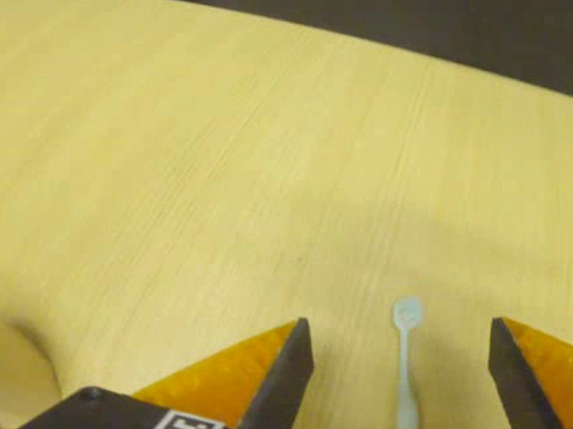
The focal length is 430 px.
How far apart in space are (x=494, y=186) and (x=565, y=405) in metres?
0.224

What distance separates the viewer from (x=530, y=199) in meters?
0.266

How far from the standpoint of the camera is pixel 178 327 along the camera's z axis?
23.3 cm

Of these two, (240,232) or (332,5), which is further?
(332,5)

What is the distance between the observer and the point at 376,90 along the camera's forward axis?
1.099ft

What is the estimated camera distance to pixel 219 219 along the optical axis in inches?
10.70

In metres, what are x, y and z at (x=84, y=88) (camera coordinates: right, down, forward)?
(-0.199, -0.118, 0.352)

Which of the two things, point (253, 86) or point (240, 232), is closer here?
point (240, 232)

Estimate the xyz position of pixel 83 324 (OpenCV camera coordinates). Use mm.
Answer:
(-130, 81, 232)

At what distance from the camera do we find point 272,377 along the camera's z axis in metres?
0.122

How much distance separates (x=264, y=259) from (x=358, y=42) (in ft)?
0.853

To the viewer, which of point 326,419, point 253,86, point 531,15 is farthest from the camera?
point 253,86

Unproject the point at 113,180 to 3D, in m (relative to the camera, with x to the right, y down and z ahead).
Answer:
(-0.128, -0.021, 0.291)

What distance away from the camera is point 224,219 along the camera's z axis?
272 millimetres

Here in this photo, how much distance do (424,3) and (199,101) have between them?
0.212 meters

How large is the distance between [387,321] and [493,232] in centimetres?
10.0

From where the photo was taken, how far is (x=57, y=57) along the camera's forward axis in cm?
38.3

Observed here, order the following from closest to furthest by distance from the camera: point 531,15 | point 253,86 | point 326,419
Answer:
point 326,419 < point 531,15 < point 253,86

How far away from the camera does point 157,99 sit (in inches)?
13.32

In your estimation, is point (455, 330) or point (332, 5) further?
point (332, 5)

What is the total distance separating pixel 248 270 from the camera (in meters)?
0.252

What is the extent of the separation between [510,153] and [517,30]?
4.78 inches

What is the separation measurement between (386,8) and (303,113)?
13.3 centimetres
